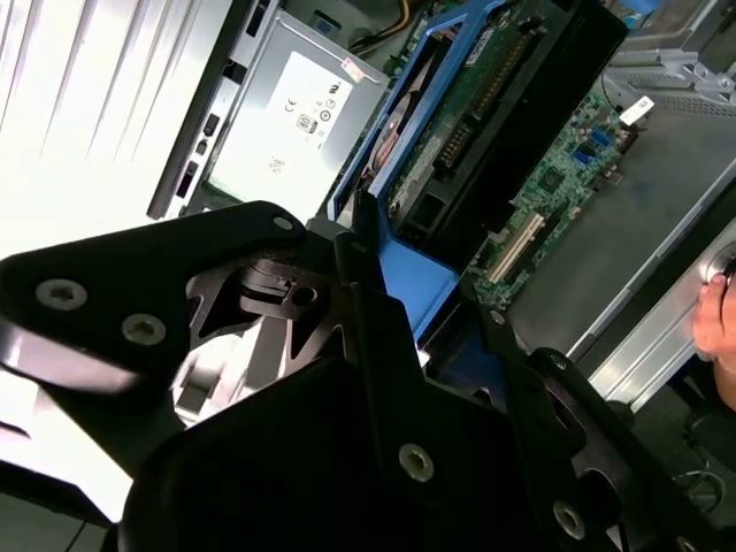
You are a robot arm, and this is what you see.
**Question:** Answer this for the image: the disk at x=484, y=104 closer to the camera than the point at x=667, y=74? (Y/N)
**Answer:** Y

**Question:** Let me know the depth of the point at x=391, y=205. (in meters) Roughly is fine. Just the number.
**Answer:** 0.15

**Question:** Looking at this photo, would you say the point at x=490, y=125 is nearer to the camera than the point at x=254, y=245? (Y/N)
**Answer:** N

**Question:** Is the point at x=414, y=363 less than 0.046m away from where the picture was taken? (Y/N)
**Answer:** N

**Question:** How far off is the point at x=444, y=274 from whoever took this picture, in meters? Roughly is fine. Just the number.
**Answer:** 0.13

